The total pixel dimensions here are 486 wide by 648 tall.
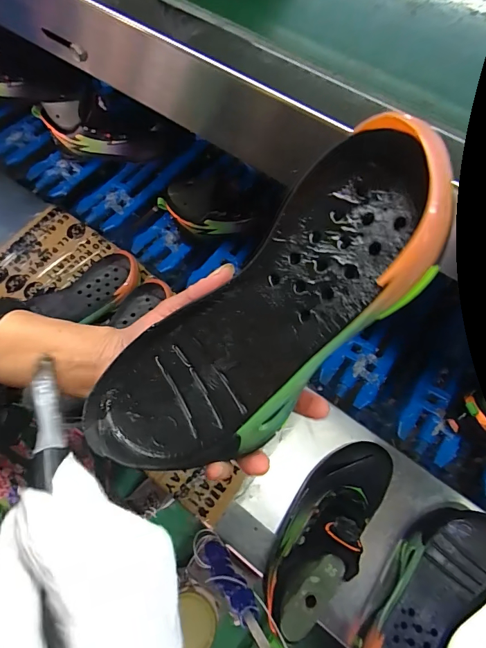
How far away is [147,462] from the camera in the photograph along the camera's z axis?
9.33 inches

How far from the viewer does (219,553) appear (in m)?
0.456

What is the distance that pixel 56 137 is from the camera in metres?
0.728

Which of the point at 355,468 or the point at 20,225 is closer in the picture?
the point at 355,468

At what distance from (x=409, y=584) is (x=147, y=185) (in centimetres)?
76.9

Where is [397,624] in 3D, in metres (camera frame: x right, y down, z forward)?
(0.180, 0.350, 0.448)

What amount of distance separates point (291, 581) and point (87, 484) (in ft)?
1.045

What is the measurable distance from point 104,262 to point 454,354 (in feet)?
1.966

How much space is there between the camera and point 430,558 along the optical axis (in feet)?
1.576

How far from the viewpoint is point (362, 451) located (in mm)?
507

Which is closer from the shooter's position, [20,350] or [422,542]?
[20,350]

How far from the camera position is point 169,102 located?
1.159 ft

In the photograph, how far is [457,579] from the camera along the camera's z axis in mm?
469

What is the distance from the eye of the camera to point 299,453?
1.023m

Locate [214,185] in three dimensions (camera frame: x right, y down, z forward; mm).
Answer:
(-46, -222, 615)

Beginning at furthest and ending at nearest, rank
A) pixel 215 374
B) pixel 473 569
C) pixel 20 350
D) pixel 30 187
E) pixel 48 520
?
pixel 30 187 → pixel 473 569 → pixel 20 350 → pixel 215 374 → pixel 48 520

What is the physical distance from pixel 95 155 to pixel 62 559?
2.545 feet

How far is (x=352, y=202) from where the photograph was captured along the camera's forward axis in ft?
0.679

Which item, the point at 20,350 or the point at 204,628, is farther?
the point at 204,628

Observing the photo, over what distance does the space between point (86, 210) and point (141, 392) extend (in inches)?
23.23

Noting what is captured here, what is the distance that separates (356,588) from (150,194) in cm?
72.7

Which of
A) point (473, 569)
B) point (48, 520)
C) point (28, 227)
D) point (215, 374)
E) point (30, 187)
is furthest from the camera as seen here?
point (30, 187)

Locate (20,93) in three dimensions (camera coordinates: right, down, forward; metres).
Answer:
(-0.473, -0.489, 0.816)
